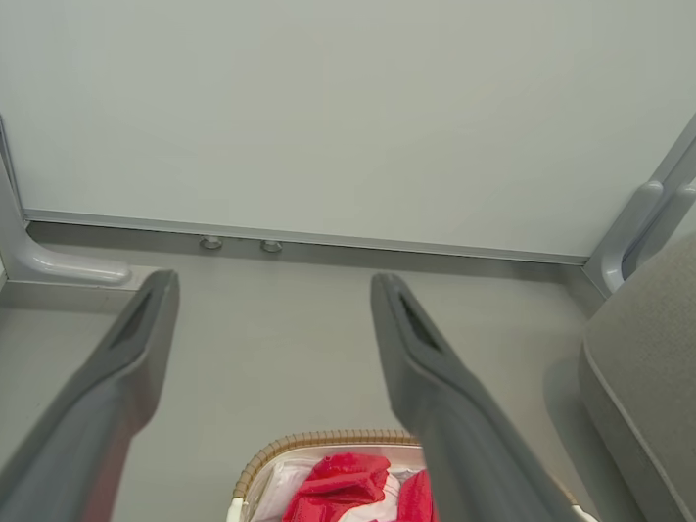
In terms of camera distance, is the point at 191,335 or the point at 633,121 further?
the point at 633,121

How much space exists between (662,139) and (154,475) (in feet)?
2.73

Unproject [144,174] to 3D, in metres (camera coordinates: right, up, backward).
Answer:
(-0.284, 0.123, -0.631)

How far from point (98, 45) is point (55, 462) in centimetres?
58.9

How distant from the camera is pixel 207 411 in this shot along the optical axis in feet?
1.85

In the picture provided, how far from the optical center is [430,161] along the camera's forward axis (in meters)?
0.71

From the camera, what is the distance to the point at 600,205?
2.736 ft

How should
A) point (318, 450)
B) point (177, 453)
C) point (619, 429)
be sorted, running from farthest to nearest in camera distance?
point (619, 429), point (177, 453), point (318, 450)

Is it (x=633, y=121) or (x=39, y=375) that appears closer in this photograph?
(x=39, y=375)

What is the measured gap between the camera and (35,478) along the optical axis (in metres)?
0.06

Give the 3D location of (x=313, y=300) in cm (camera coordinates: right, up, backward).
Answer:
(-5.4, -6.1, -75.8)

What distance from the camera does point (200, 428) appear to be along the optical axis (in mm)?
543

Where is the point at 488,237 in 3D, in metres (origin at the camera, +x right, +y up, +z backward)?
(0.228, 0.040, -0.835)

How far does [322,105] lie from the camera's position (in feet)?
2.04

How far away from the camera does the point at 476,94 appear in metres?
0.66

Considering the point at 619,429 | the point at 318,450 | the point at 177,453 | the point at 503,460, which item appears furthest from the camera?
the point at 619,429

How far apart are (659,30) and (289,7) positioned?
47.0cm

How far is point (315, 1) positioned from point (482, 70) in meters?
0.23

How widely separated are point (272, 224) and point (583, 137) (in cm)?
46.5

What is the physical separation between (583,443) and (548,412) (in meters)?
0.05

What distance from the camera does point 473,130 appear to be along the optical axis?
2.286 feet

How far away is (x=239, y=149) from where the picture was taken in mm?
637
